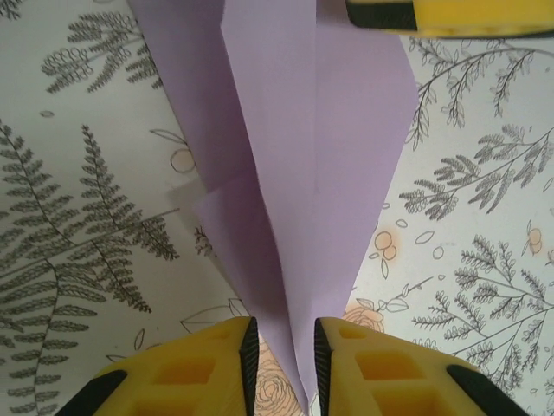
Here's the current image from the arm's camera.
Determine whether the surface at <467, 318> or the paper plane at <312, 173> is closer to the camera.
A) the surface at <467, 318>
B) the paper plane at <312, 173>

B)

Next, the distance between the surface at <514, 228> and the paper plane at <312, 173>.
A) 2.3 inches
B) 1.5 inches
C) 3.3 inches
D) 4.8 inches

D)

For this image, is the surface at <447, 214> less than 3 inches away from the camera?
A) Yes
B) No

B)

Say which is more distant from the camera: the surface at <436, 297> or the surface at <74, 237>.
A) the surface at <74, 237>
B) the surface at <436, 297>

B)

